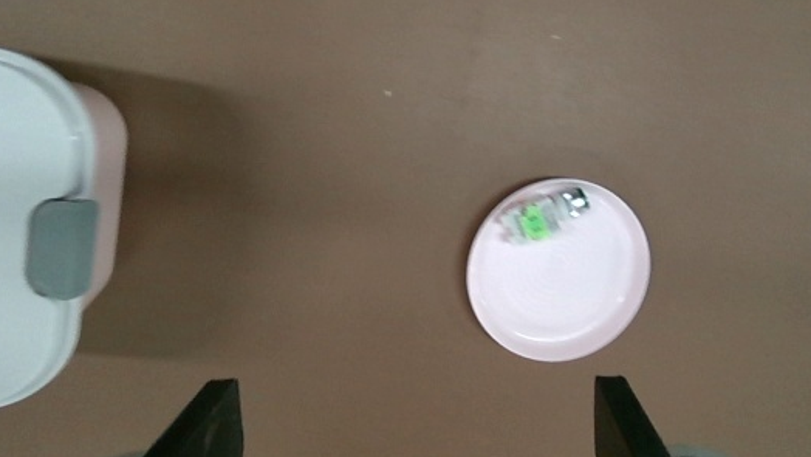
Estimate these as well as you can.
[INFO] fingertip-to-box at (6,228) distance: 345 mm
